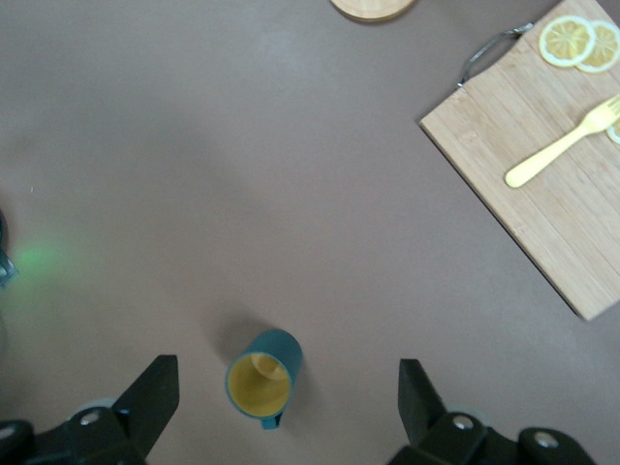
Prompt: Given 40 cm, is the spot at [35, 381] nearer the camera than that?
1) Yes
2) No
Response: 2

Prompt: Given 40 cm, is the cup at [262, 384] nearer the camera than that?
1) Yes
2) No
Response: 2

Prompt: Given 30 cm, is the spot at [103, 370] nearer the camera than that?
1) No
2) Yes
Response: 1

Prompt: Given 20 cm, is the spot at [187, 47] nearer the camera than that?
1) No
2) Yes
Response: 1

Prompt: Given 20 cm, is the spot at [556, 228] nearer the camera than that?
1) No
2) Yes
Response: 1

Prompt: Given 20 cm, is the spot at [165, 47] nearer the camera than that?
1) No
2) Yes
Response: 1

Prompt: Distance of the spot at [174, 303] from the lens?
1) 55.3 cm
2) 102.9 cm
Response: 1

